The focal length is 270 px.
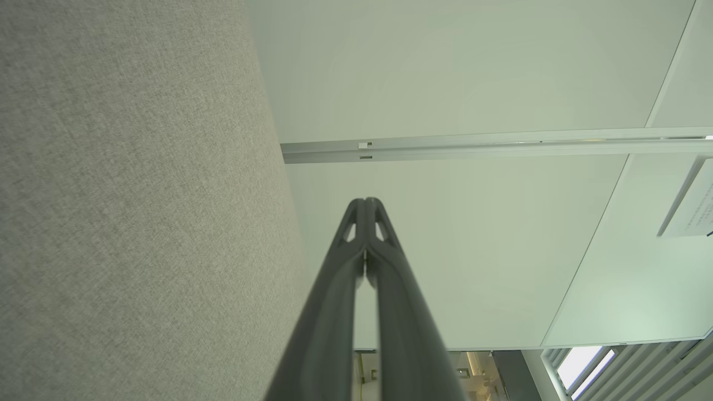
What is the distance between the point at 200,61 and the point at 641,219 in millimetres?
1178

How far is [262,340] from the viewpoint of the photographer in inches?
12.45

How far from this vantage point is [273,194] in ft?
1.22

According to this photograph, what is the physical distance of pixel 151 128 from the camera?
0.570 feet

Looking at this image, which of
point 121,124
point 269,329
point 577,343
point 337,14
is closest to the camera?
point 121,124

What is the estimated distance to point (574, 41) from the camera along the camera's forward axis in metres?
0.58

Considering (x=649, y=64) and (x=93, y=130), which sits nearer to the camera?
(x=93, y=130)

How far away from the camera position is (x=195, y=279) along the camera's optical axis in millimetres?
210

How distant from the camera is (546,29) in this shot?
574mm

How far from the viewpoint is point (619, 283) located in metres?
0.93

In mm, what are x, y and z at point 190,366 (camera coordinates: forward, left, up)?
(200, 130, -138)

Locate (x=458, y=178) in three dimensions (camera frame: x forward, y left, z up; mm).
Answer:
(780, -287, 28)

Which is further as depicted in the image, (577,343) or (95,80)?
(577,343)

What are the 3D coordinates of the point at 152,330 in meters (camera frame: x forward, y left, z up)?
(0.169, 0.135, -0.093)

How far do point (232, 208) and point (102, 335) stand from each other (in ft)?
0.47

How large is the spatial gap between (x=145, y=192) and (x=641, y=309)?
1540 millimetres

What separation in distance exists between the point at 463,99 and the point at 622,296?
3.259 ft

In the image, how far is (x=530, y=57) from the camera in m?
0.60

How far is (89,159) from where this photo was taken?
0.14m

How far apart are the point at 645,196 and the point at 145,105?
45.35 inches

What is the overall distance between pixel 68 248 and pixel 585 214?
1.07 m

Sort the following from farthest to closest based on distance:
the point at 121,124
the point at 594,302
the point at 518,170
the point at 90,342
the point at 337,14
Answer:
the point at 594,302, the point at 518,170, the point at 337,14, the point at 121,124, the point at 90,342

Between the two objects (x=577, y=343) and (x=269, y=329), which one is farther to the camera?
(x=577, y=343)
